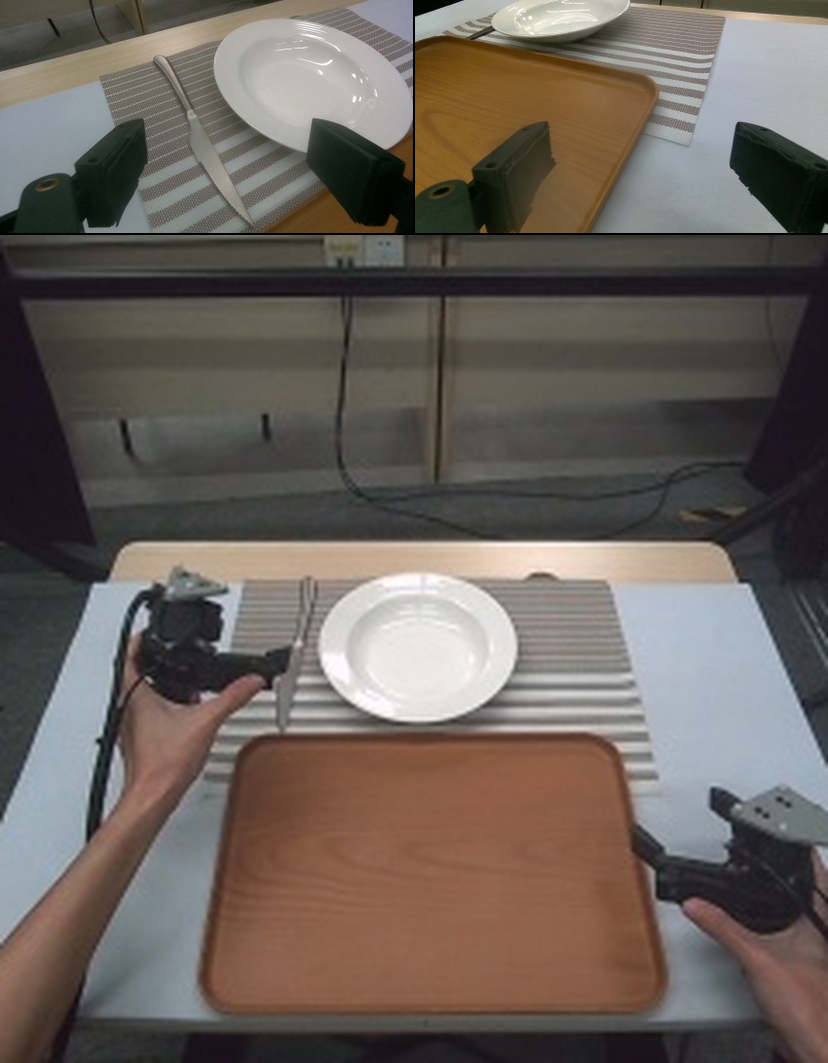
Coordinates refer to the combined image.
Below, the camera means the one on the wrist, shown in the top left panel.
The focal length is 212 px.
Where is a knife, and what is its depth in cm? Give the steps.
Location: (205, 146)
Edge pixels: (190, 147), (209, 138)
Span in the image = √((209 − 190)² + (147 − 138)²) = 21 px
Real span ≈ 2.1 cm
Depth = focal length × real span ÷ span in the image = 212 × 2.1 ÷ 21 = 21.2 cm
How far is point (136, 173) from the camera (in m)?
0.085
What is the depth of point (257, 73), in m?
0.265
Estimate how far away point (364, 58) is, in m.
0.257
